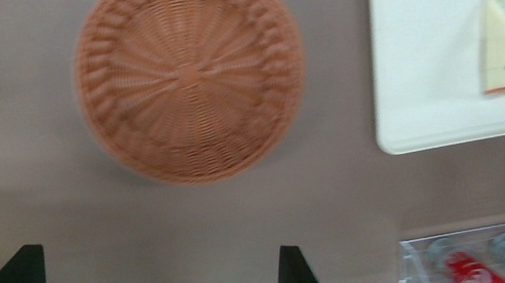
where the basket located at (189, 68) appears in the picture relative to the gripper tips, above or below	above
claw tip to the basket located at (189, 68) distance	16.0 inches
